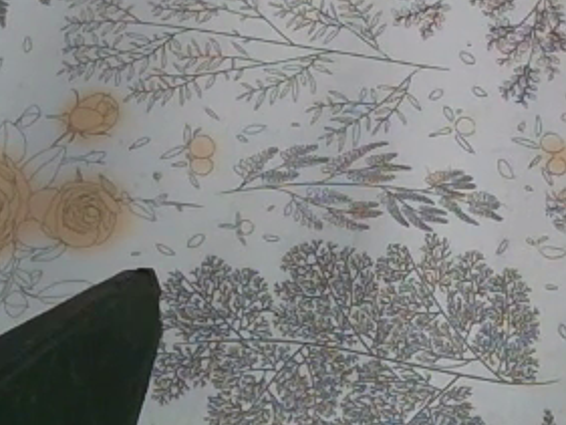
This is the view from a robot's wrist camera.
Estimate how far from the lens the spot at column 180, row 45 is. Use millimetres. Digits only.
360
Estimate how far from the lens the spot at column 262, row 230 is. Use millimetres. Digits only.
348
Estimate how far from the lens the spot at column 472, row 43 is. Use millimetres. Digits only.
354
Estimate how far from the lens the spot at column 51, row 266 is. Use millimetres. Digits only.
351
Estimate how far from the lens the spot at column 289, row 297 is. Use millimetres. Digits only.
344
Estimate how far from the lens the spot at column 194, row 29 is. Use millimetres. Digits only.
361
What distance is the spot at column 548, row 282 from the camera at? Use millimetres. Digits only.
339
